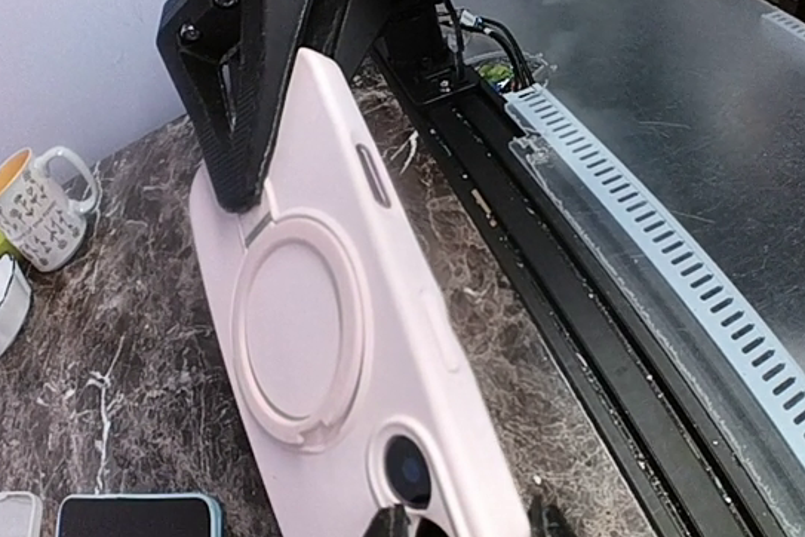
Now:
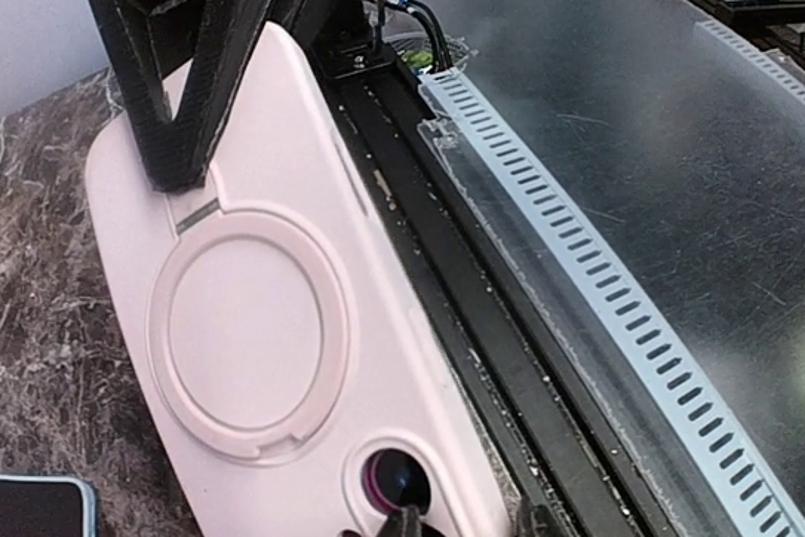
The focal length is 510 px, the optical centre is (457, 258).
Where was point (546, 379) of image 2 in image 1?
[649, 377]
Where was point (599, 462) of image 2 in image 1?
[702, 453]
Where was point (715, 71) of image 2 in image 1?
[786, 64]
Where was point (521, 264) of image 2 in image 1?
[619, 270]
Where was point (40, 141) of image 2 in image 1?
[138, 182]
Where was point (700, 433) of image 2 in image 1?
[795, 422]
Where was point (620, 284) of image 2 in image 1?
[713, 282]
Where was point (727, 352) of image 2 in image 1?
out of view
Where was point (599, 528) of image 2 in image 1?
[703, 517]
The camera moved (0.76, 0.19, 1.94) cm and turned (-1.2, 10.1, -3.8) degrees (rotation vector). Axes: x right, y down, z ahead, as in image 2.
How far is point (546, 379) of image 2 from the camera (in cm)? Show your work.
Match in image 1: (649, 377)
Lens distortion: too large to triangulate
Estimated depth ≈ 27.7 cm
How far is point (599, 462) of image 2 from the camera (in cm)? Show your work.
Match in image 1: (702, 453)
Lens distortion: too large to triangulate
Estimated depth ≈ 24.6 cm
